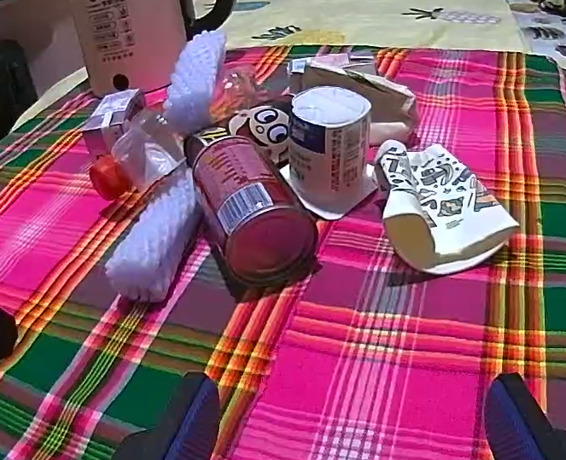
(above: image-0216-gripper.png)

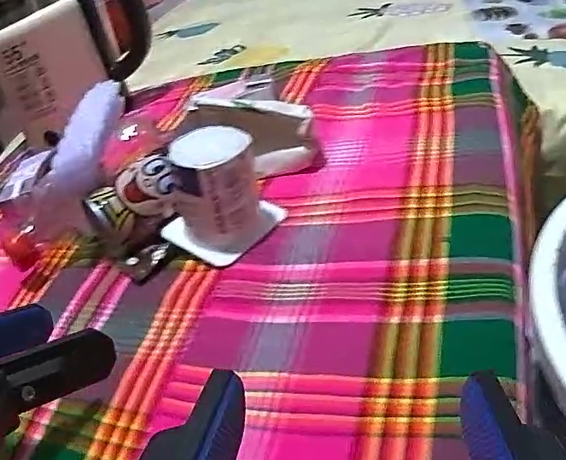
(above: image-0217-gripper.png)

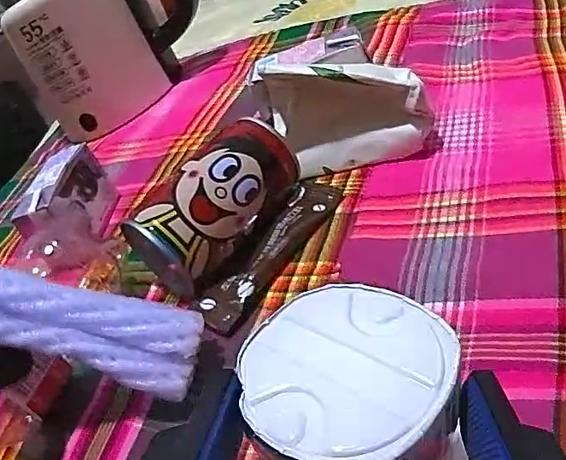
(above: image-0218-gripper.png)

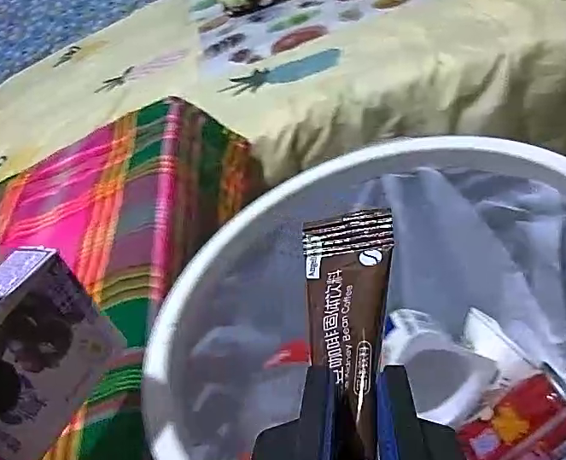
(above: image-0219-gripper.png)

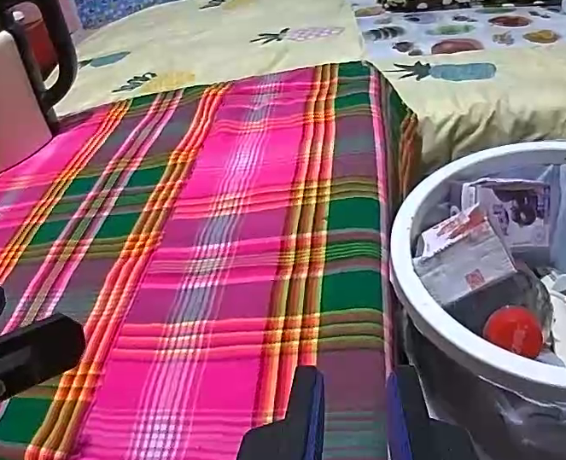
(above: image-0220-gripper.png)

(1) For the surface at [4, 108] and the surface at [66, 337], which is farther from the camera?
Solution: The surface at [4, 108].
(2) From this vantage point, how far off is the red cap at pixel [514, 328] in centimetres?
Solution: Approximately 24.1 cm.
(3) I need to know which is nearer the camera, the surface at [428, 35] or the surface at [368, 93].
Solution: The surface at [368, 93].
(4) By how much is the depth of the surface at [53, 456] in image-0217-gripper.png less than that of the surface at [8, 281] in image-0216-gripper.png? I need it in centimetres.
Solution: 9.8 cm.
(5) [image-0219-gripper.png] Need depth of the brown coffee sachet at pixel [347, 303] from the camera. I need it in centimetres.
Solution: Approximately 13.2 cm.
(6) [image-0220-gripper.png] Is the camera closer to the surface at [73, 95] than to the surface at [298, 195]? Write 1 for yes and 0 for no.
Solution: 0
